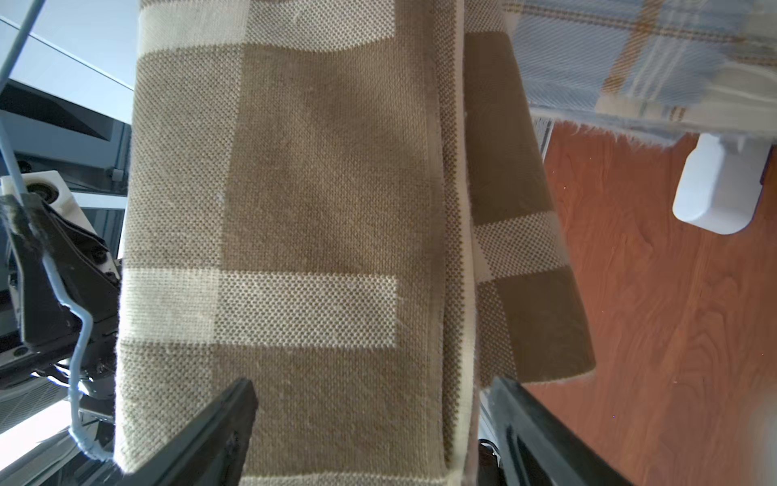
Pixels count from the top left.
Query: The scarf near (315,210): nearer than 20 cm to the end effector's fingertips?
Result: yes
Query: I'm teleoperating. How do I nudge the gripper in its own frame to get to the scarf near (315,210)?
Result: left: 2.7 cm; up: 4.6 cm; forward: 4.7 cm
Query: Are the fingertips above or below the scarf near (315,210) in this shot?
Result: below
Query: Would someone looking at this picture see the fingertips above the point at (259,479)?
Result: yes
